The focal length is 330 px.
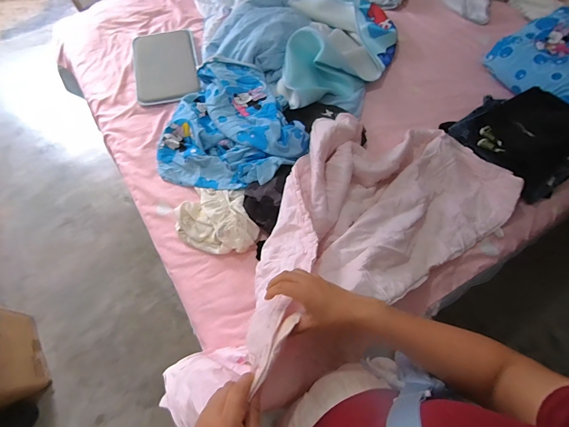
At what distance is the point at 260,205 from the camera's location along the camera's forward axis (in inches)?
36.85

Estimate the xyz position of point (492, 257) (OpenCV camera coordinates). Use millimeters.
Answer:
(622, 132, 939)

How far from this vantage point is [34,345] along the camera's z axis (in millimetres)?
1355

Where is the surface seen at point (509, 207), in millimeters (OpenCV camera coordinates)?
(686, -17, 959)

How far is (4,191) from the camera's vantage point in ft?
5.805

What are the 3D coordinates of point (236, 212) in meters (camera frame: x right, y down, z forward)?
(-0.135, -0.004, 0.939)

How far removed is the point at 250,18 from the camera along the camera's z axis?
1.194 metres

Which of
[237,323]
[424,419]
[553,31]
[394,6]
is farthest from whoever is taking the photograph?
[394,6]

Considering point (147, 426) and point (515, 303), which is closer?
point (147, 426)

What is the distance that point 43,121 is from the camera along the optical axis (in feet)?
7.563

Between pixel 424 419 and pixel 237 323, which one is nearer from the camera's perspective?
pixel 424 419

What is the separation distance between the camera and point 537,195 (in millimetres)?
1024

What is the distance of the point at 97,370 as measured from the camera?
1.350 metres

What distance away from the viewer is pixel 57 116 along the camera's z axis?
2.321m

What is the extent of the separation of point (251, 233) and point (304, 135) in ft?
1.153

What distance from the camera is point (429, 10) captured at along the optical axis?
143.0 centimetres

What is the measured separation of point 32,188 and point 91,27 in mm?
890

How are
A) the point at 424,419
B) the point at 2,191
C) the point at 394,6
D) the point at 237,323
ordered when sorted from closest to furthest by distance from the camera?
1. the point at 424,419
2. the point at 237,323
3. the point at 394,6
4. the point at 2,191

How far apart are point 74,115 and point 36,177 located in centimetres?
75.7

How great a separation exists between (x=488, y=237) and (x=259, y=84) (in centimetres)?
88.8

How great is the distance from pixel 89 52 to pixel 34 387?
1311 mm

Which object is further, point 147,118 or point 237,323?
point 147,118

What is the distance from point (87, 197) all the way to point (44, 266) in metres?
0.373
